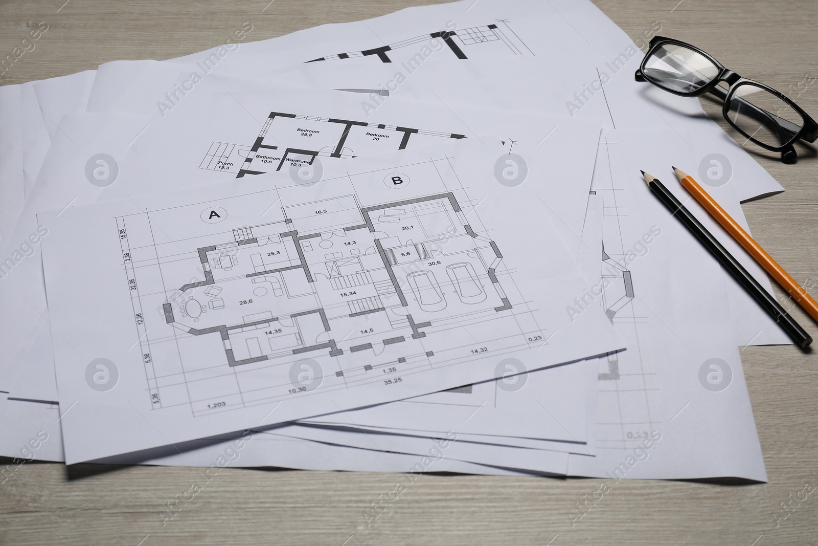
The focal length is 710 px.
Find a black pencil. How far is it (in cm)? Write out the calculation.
Position in the image: (730, 262)
Opposite edges: (641, 172), (808, 344)
Span in the image = √((808 − 641)² + (344 − 172)²) = 240 px
Physical span ≈ 14.8 cm
Depth = focal length × physical span ÷ span in the image = 710 × 14.8 ÷ 240 = 43.8 cm
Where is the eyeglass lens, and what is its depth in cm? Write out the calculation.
Position in the image: (679, 68)
Opposite edges: (644, 64), (718, 73)
Span in the image = √((718 − 644)² + (73 − 64)²) = 75 px
Physical span ≈ 5.7 cm
Depth = focal length × physical span ÷ span in the image = 710 × 5.7 ÷ 75 = 54.0 cm
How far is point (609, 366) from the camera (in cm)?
40.3
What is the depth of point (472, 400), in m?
0.39
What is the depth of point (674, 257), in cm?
44.9
